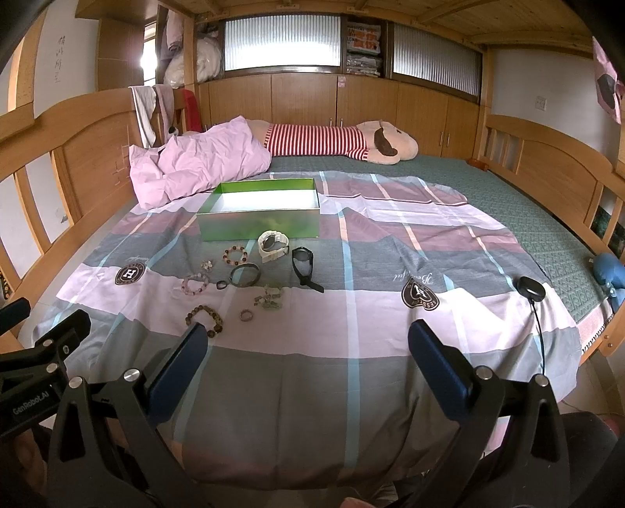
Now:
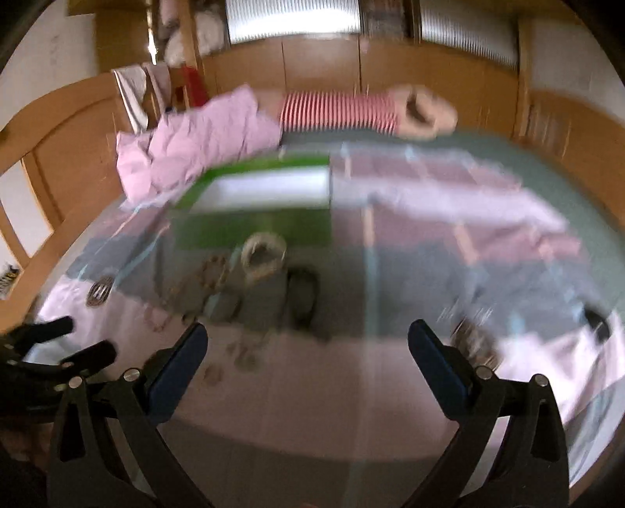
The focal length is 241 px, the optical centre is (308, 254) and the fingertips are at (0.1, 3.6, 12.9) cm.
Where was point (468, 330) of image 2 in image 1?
[413, 287]
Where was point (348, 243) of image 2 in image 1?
[330, 235]
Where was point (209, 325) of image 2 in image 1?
[239, 287]
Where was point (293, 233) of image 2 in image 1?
[291, 231]
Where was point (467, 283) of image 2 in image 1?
[414, 260]
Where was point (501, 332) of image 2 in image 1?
[439, 289]
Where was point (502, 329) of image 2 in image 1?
[440, 287]
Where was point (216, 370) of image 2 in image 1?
[248, 312]
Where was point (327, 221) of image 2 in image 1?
[317, 220]
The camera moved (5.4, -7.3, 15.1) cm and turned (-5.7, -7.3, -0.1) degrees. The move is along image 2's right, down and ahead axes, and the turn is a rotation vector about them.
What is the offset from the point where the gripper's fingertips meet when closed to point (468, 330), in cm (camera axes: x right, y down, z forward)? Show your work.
In image 1: (413, 287)
Lens distortion: too large to triangulate
Depth ≈ 22.6 cm
Right of the camera ≈ 18.6 cm
Down from the camera ≈ 8.9 cm
Offset = (right, down, depth) - fingertips = (18.6, 8.9, 22.6) - (0.1, 3.6, 12.9) = (18.5, 5.3, 9.7) cm
Between the fingers? no
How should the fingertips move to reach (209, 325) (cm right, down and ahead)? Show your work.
In image 1: (239, 287)
Lens distortion: too large to triangulate
Depth ≈ 27.4 cm
Right of the camera ≈ -12.4 cm
Down from the camera ≈ 8.9 cm
Offset = (right, down, depth) - fingertips = (-12.4, 8.9, 27.4) - (0.1, 3.6, 12.9) = (-12.5, 5.3, 14.5) cm
Between the fingers? no
